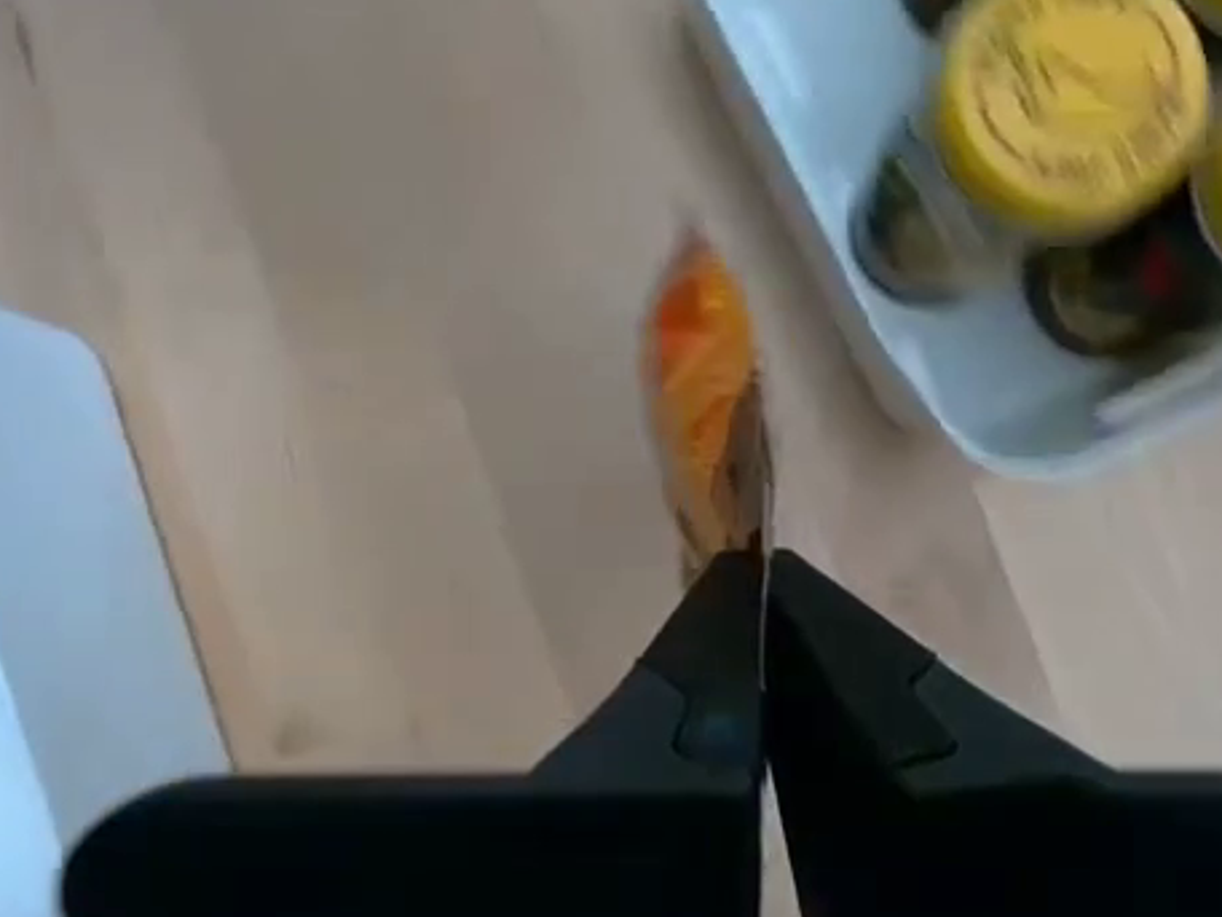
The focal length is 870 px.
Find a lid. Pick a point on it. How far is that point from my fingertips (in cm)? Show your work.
Where the fingertips would meet: pixel (745, 598), depth ≈ 10.9 cm
Lid: pixel (1075, 71), depth ≈ 15.7 cm
Forward = object depth - fingertip depth = 15.7 - 10.9 = 4.8 cm
Right of the fingertips ≈ 6.5 cm
Down from the fingertips ≈ -8.7 cm
Distance = √(forward² + right² + down²) = √(4.8² + 6.5² + (-8.7)²) = 11.9 cm
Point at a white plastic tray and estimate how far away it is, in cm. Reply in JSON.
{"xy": [813, 46], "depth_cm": 26.9}
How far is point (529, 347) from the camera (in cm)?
27.5
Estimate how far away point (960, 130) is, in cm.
16.1
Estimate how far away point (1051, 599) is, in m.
0.266
